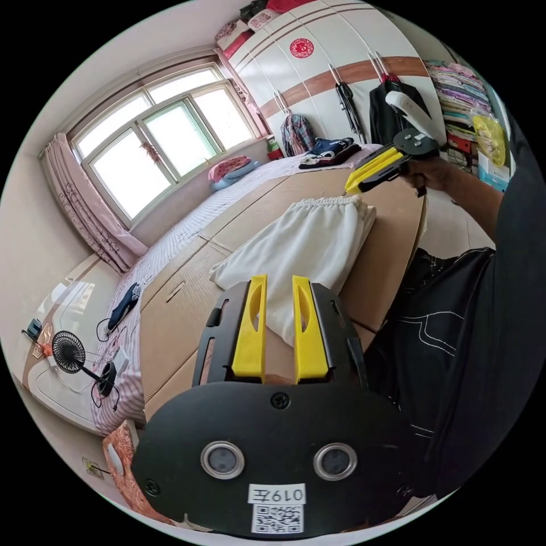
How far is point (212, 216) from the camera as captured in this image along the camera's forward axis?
1.48m

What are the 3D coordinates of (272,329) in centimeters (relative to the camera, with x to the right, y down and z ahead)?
(-0.9, 11.1, 33.0)

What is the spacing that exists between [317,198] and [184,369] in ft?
2.76

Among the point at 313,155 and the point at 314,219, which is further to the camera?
the point at 313,155

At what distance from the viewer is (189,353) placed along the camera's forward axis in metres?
0.41

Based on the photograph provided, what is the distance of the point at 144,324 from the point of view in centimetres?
68.6

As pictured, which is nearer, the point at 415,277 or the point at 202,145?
the point at 415,277

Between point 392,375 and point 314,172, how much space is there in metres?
1.20

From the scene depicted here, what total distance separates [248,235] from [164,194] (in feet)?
10.68

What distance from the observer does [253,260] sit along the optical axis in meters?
0.44

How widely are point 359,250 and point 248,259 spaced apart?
0.31 metres

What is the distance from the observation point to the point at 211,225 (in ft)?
3.81

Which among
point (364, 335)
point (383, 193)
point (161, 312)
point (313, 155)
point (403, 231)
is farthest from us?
point (313, 155)

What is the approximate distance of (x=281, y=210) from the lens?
0.75 m

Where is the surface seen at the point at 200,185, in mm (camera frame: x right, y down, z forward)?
(-1562, -1895, 2751)

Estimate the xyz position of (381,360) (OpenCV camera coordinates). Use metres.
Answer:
(0.209, 0.163, 0.249)

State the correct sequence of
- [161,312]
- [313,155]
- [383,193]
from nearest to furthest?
[383,193] < [161,312] < [313,155]

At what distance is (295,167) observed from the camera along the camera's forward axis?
136.9 cm

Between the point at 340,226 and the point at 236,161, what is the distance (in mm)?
3004

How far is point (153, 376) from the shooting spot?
0.41 metres

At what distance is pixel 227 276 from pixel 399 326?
0.48 meters

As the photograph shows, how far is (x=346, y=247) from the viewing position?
13.22 inches

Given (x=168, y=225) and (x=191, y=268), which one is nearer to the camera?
(x=191, y=268)
